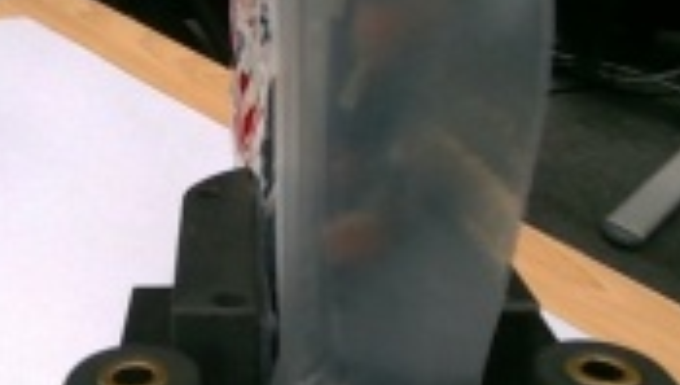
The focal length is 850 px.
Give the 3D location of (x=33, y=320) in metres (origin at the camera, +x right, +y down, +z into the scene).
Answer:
(-0.153, 0.064, 0.408)

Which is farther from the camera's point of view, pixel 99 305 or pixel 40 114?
pixel 40 114

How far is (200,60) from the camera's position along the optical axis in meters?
0.636

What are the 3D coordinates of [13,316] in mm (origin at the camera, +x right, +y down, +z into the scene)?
(-164, 63, 410)

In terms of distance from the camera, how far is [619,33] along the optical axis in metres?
1.914

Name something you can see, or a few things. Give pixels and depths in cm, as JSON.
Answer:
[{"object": "packet", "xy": [394, 103], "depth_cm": 6.2}]

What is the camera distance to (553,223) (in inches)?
62.84

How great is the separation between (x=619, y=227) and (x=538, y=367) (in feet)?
5.052

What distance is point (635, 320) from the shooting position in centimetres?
46.8

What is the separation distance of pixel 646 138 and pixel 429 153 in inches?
74.26

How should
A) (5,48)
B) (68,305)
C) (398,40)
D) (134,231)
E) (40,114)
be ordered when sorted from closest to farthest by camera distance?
(398,40)
(68,305)
(134,231)
(40,114)
(5,48)

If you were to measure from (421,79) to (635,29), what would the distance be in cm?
203.3

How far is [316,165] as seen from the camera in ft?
0.207

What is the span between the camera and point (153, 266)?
1.465ft

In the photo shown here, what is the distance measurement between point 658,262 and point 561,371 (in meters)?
1.525

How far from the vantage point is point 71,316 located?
41.4 centimetres

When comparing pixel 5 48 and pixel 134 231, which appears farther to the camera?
pixel 5 48

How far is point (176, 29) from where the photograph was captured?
1713 mm
